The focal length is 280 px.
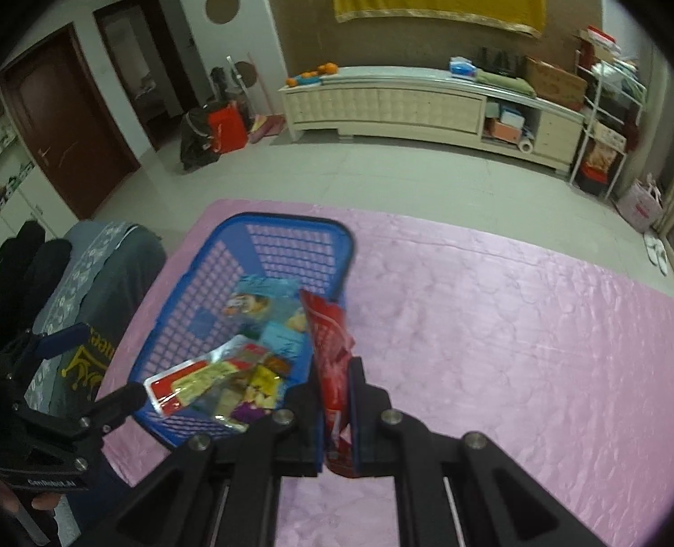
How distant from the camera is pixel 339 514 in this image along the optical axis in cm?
20.9

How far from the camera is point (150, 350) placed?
8.99 inches

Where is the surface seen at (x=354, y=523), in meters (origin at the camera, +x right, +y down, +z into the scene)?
(0.019, 0.263, 0.200)

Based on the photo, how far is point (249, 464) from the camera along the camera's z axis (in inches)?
2.13

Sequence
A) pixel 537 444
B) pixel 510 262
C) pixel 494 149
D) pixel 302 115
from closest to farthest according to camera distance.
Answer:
pixel 537 444, pixel 510 262, pixel 494 149, pixel 302 115

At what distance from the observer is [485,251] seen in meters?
0.38

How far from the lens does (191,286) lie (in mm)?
280

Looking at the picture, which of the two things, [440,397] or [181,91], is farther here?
[181,91]

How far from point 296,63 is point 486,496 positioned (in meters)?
2.04

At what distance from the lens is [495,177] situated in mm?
1142

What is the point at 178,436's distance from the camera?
17.5 centimetres

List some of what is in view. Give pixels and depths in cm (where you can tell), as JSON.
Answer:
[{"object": "pink cloth", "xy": [513, 347], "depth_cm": 29.1}, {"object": "red snack packet", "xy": [331, 347]}, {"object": "basket", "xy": [190, 312], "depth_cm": 28.2}]

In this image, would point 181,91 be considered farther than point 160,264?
Yes

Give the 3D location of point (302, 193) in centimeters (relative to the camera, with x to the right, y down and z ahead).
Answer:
(-16.0, -37.7, 124.5)

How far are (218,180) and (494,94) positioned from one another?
1582 mm

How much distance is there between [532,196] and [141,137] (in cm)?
316.6

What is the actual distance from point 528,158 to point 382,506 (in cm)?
162.8

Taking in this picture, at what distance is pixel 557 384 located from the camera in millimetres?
247
